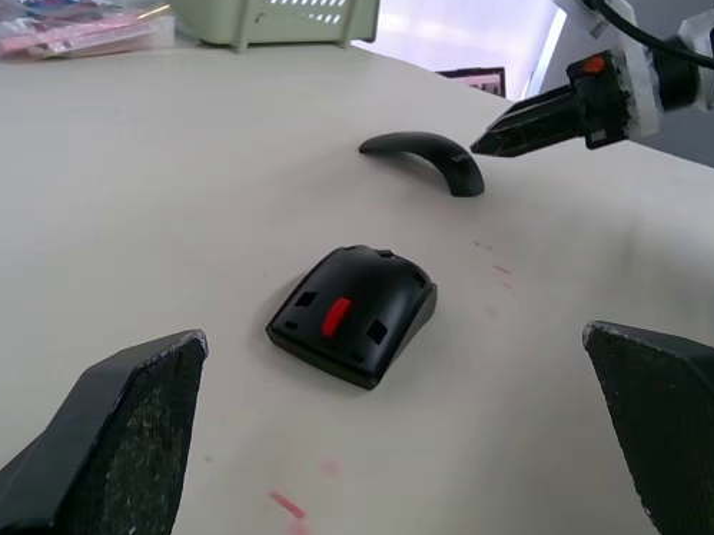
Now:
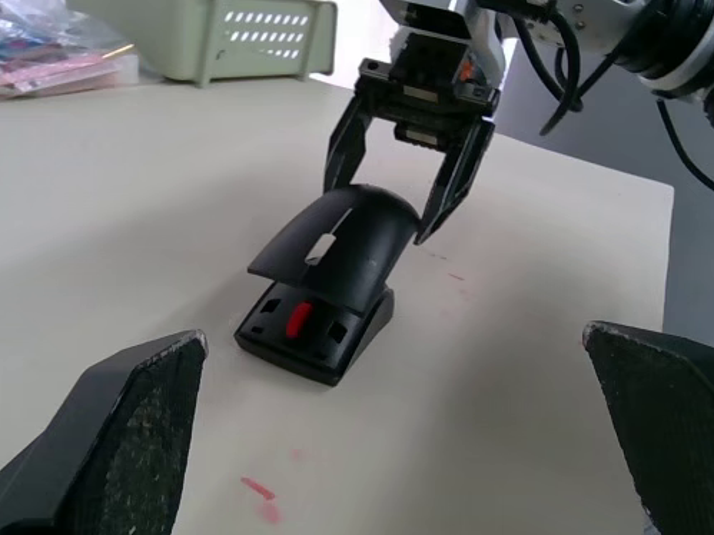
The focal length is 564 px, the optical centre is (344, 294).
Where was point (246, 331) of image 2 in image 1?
[279, 325]
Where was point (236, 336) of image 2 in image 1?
[268, 331]
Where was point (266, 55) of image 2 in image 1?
[307, 19]
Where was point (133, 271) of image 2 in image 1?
[163, 250]
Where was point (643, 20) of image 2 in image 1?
moved
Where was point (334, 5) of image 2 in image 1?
out of view
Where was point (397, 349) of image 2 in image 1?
[438, 349]
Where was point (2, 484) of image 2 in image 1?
on the gripper
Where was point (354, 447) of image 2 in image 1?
[391, 459]
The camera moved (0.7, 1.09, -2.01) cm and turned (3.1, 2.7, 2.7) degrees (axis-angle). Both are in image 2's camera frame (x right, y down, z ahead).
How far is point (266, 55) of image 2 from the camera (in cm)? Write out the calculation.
Match in image 1: (307, 19)
Lens distortion: small
With the camera's turn undone = (307, 19) rotated by (-3.1, -2.7, -2.7) degrees = (269, 57)
Shift in x = 269 - 266 = 3 px, too small to triangulate
Estimated depth ≈ 78.7 cm
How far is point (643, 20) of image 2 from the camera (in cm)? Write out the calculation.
Match in image 1: it moved, so can't triangulate
Estimated depth ≈ 30.9 cm
